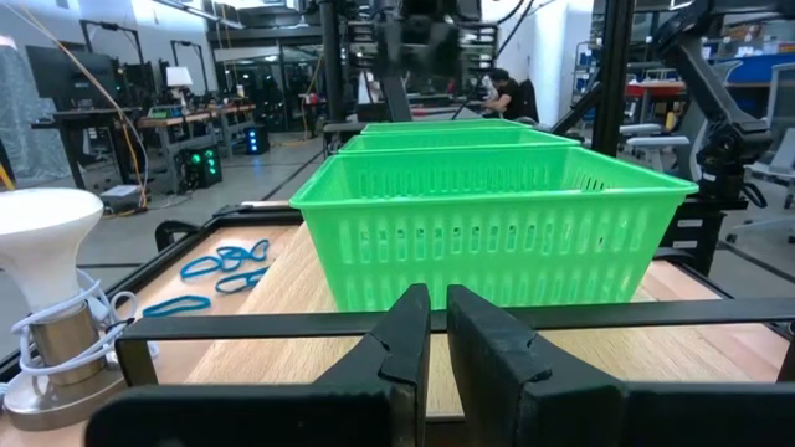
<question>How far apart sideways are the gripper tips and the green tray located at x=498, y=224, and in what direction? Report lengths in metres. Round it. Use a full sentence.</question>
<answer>The sideways correction needed to align the end effector with the green tray located at x=498, y=224 is 0.04 metres right.</answer>
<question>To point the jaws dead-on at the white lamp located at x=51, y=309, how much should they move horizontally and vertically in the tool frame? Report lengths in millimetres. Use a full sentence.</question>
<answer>It's 277 millimetres left and 108 millimetres down in the gripper's frame.</answer>
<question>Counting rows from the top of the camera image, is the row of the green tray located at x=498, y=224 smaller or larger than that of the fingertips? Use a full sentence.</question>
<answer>The row number is smaller for the green tray located at x=498, y=224.</answer>
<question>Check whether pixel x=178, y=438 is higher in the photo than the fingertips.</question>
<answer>No.</answer>
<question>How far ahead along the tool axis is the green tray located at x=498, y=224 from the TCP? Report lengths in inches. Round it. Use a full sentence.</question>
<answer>Counting only the direction the gripper points, the green tray located at x=498, y=224 is ahead of the jaw tips by 5 inches.</answer>
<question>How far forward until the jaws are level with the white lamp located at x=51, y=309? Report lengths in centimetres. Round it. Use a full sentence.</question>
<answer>Only counting the approach direction, the white lamp located at x=51, y=309 is forward of the fingertip plane by 17 centimetres.</answer>
